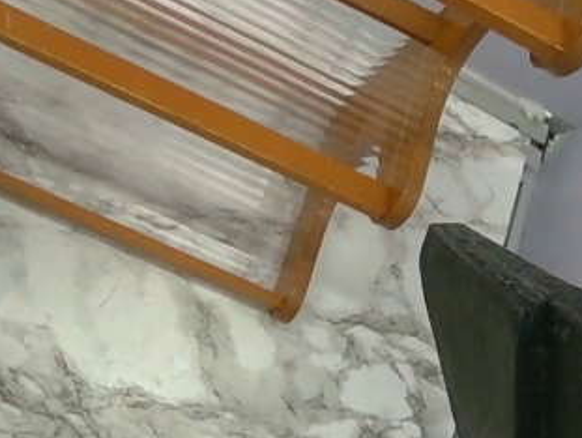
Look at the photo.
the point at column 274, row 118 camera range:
58.7 cm
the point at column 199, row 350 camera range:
52.3 cm
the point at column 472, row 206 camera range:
64.1 cm
